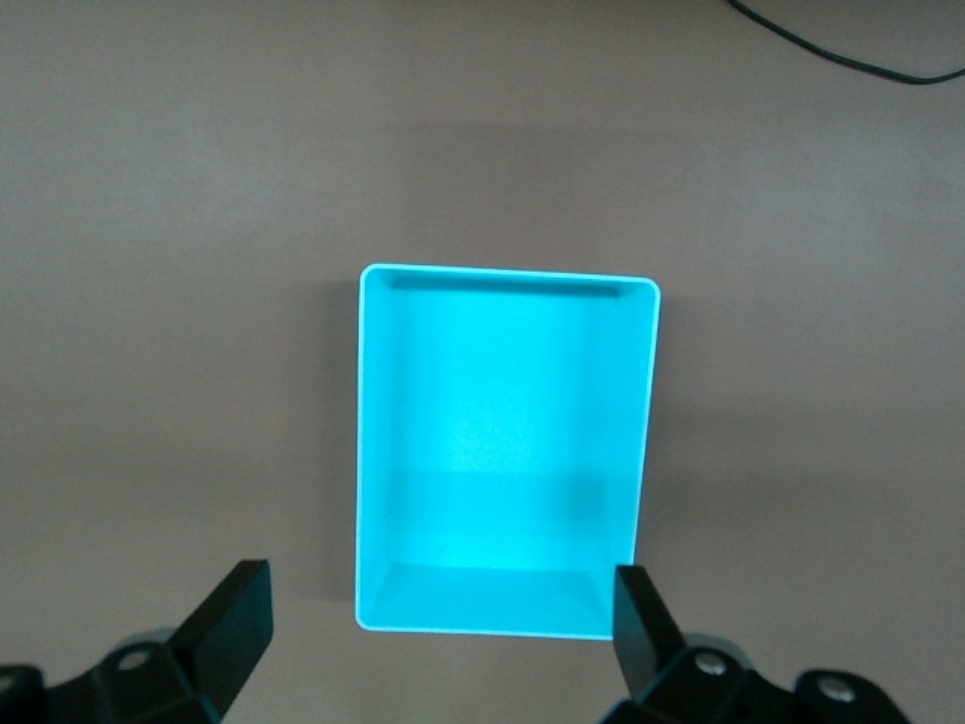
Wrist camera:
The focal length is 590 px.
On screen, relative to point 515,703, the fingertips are higher.
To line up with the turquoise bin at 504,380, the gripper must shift right.
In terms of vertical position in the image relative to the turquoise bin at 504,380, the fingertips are further down.
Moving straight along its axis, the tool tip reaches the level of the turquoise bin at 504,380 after 37.7cm.
